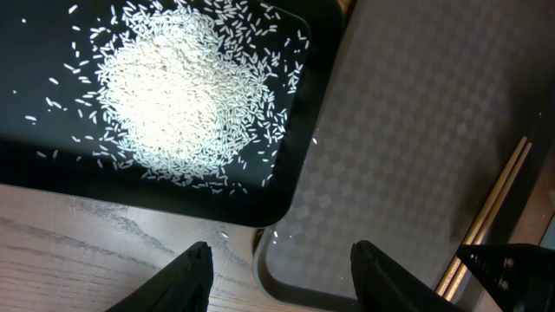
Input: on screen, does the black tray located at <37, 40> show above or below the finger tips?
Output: above
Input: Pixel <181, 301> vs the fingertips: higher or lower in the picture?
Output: lower
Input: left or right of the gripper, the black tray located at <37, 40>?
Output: left
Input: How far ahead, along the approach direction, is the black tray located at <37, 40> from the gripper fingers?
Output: about 0.137m
